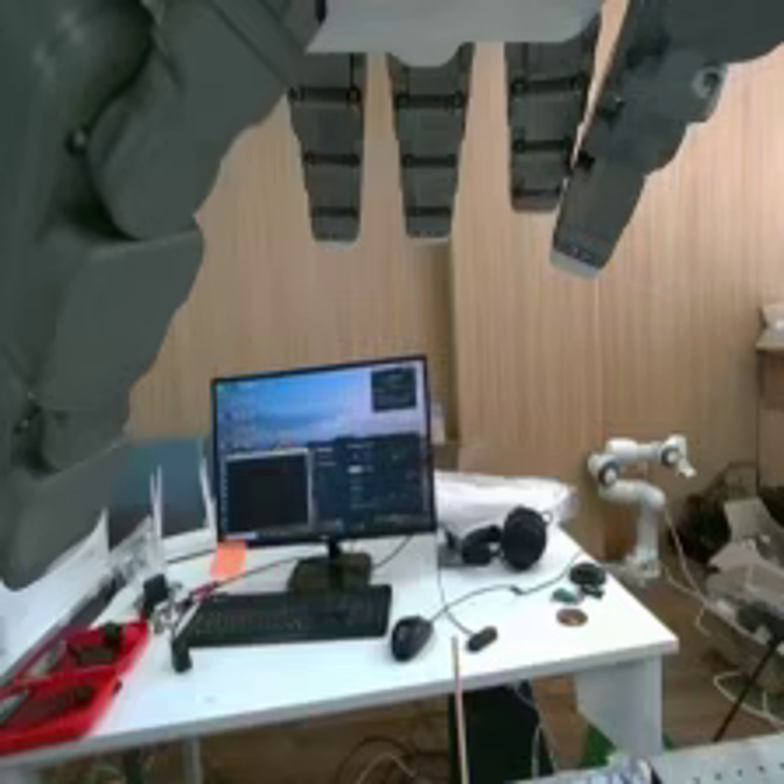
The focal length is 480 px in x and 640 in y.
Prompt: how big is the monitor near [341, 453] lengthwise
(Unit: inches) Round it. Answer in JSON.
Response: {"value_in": 21}

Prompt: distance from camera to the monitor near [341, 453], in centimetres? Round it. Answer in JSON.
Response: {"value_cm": 119}

